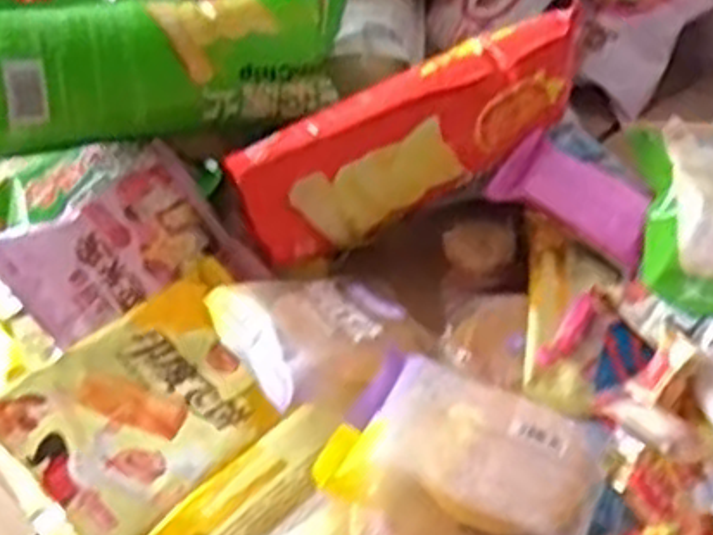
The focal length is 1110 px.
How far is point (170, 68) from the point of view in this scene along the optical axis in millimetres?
597

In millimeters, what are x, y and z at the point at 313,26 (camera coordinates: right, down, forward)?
(-25, -136, 637)

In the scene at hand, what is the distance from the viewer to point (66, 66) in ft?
1.885

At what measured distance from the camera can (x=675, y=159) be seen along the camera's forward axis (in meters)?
0.575

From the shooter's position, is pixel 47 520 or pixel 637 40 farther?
pixel 637 40

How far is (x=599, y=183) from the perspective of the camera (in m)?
0.598

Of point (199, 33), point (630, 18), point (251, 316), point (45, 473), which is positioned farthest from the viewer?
point (630, 18)

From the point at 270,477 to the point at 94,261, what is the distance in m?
0.157

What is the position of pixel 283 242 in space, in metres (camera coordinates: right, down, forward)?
(-0.038, -0.013, 0.583)

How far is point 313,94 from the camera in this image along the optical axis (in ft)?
2.051

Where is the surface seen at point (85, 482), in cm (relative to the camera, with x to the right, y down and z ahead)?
(-12.4, 9.8, 49.7)

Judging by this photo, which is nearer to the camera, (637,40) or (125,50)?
(125,50)

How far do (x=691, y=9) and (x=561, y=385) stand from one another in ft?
1.017

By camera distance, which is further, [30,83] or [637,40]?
[637,40]

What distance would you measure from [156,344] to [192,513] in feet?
0.336

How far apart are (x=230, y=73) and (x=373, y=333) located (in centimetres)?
17.3

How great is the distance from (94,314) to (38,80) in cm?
12.5

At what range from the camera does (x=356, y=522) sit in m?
0.474

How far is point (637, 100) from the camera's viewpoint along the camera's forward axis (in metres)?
0.735

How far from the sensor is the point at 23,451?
1.631 feet

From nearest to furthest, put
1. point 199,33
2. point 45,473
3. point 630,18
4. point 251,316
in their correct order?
1. point 45,473
2. point 251,316
3. point 199,33
4. point 630,18

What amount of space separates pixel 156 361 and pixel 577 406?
0.684 ft

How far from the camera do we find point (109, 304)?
22.35 inches
